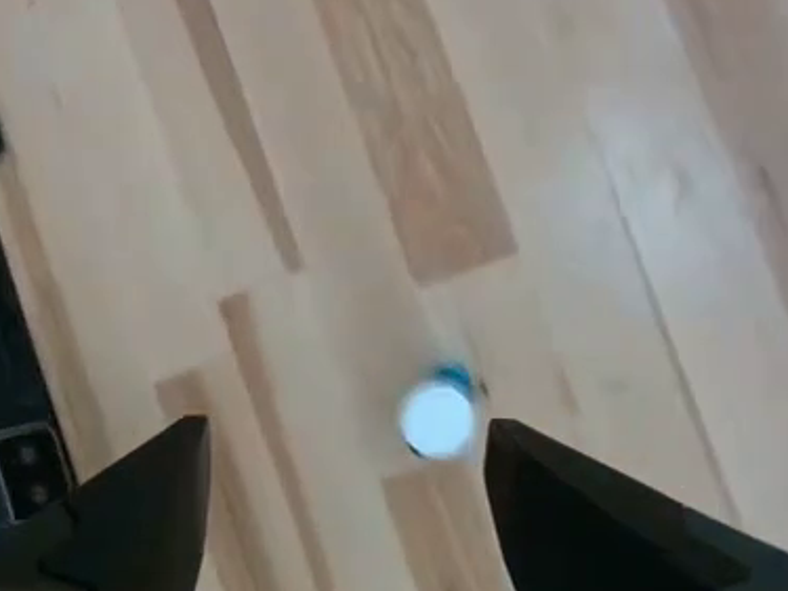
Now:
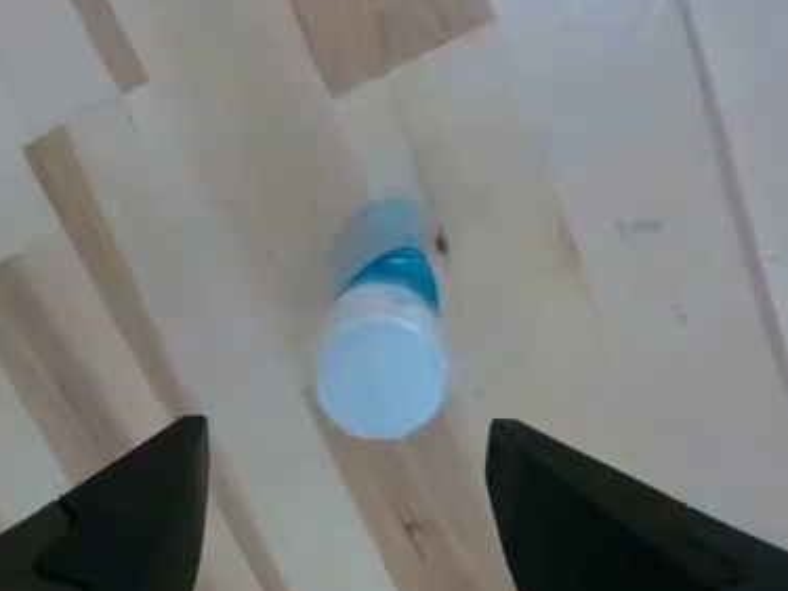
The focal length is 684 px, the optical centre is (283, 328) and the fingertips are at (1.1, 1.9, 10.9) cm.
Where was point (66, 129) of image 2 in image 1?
[247, 295]
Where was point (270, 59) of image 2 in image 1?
[381, 263]
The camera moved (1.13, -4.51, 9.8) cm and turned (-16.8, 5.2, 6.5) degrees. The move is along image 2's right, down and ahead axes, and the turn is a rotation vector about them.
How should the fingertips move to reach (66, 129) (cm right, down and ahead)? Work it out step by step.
In image 1: (247, 295)
Lens distortion: small
With the camera's turn undone = (247, 295) rotated by (16.8, -5.2, -6.5) degrees = (164, 92)
Shift in x = 164 − 66 = 98 px
Pixels from centre = 164 − 283 = -119 px
Depth = (focal length × move right − pixels from centre × move ahead) ÷ shift = (684 × 1.13 − (-119) × 9.8) ÷ 98 = (772.92 − (-1166.2)) ÷ 98 = 1939.12 ÷ 98 = 19.8 cm
Right of the camera = (x − centre x) × depth ÷ focal length = (66 − 283) × 19.8 ÷ 684 = -6.3 cm
Down from the camera = (y − centre y) × depth ÷ focal length = (129 − 328) × 19.8 ÷ 684 = -5.8 cm
From the fingertips = (right, down, depth) − fingertips = (-6.3, -5.8, 19.8) − (1.1, 1.9, 10.9) = (-7.4, -7.7, 8.9) cm
Between the fingers? no
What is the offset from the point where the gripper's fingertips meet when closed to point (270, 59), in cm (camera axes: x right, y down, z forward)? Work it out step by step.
In image 1: (381, 263)
Lens distortion: small
With the camera's turn undone = (381, 263) rotated by (16.8, -5.2, -6.5) degrees = (303, 42)
Shift in x = 303 − 270 = 33 px
Pixels from centre = 303 − 283 = 20 px
Depth = (focal length × move right − pixels from centre × move ahead) ÷ shift = (684 × 1.13 − 20 × 9.8) ÷ 33 = (772.92 − 196) ÷ 33 = 576.92 ÷ 33 = 17.5 cm
Right of the camera = (x − centre x) × depth ÷ focal length = (270 − 283) × 17.5 ÷ 684 = -0.3 cm
Down from the camera = (y − centre y) × depth ÷ focal length = (59 − 328) × 17.5 ÷ 684 = -6.9 cm
From the fingertips = (right, down, depth) − fingertips = (-0.3, -6.9, 17.5) − (1.1, 1.9, 10.9) = (-1.4, -8.8, 6.6) cm
Between the fingers? no
